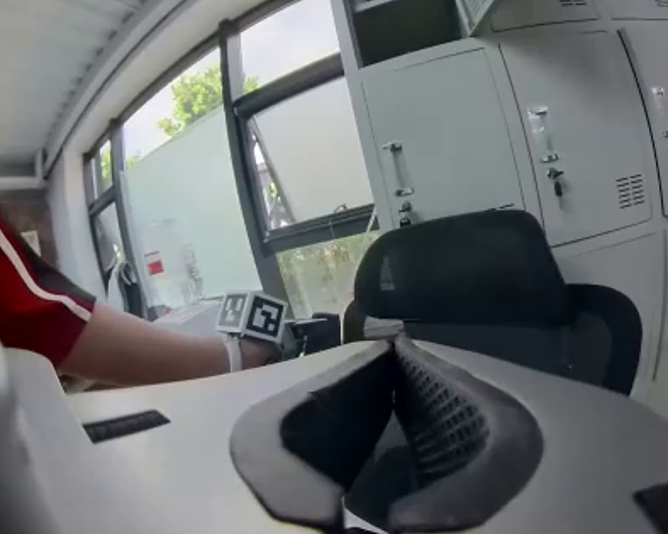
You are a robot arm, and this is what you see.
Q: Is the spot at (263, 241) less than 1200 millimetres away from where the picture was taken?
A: no
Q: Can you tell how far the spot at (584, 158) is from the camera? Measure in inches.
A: 12.0 inches
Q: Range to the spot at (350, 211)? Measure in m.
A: 1.233 metres
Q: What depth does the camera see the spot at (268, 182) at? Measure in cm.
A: 151.2 centimetres
